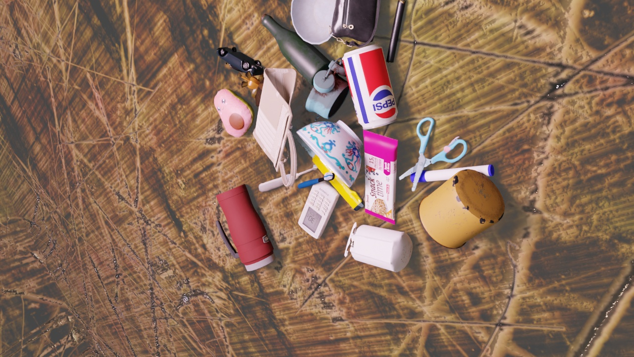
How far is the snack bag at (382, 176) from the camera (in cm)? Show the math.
Edges: (380, 134), (380, 218)
Physical size ~ 15.6 cm
Apparent size = 218 - 134 = 84 px
Focal length ~ 450 px
Depth = focal length * physical size / apparent size = 450 * 15.6 / 84 = 83.6 cm
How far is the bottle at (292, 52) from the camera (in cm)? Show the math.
Edges: (264, 14), (325, 70)
Physical size ~ 15.7 cm
Apparent size = sqrt((325 - 264)**2 + (70 - 14)**2) = 83 px
Depth = focal length * physical size / apparent size = 450 * 15.7 / 83 = 85.1 cm
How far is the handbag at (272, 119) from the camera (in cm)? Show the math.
Edges: (285, 68), (285, 186)
Physical size ~ 22.3 cm
Apparent size = 186 - 68 = 118 px
Depth = focal length * physical size / apparent size = 450 * 22.3 / 118 = 85.0 cm
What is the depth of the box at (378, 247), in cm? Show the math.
Edges: (348, 238), (411, 255)
Physical size ~ 12.7 cm
Apparent size = sqrt((411 - 348)**2 + (255 - 238)**2) = 65 px
Depth = focal length * physical size / apparent size = 450 * 12.7 / 65 = 87.9 cm
